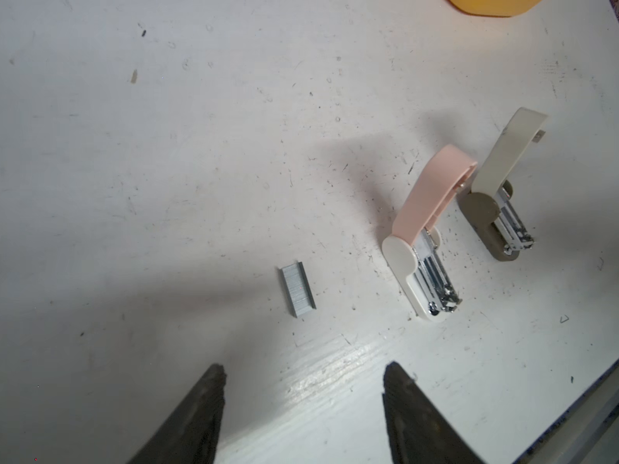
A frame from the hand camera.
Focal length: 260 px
### Estimate how far from the lens pixel x=479, y=338 is. (in millimeters)
roughly 197 millimetres

### Please report the distance between the lens and pixel x=435, y=37. (in millimeters)
roughly 242 millimetres

### How far is pixel x=479, y=338 located from pixel x=529, y=196 (millimeters)?
roughly 143 millimetres

### Which is the closer of the two, pixel x=437, y=396 or pixel x=77, y=165?
pixel x=77, y=165

